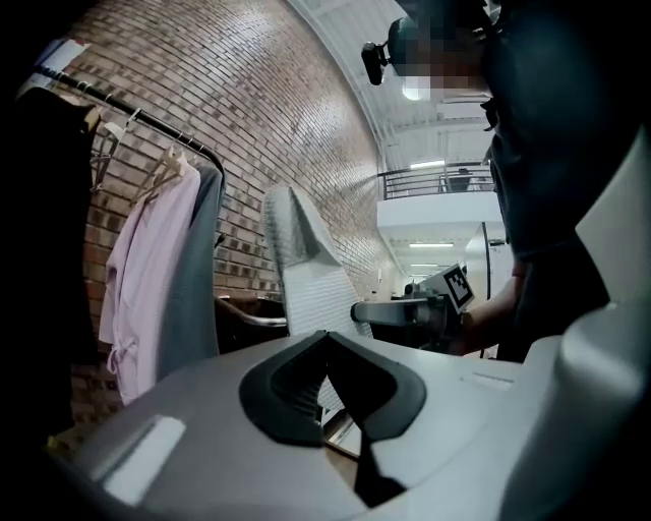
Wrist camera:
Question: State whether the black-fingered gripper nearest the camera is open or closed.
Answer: It looks closed, with the tips of its black fingers together.

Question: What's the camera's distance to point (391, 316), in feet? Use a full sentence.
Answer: From the viewpoint of this photo, point (391, 316) is 0.6 ft away.

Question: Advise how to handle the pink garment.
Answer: Lift it by its hanger so that the soft fabric isn't pulled or creased.

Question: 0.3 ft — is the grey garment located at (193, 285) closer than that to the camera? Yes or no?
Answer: No

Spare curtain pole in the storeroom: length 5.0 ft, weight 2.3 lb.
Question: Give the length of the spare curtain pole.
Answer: 5.0 ft

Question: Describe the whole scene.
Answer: Clothes hang on a dark rail beside a brick wall, and a pale textured piece of fabric is near the middle of the view. A person in dark clothing stands on the right, by a device bearing a black-and-white square marker. A railed upper level and bright ceiling lights are in the background.

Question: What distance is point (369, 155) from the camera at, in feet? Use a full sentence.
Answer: The distance from the camera to point (369, 155) comes out to 9.6 ft.

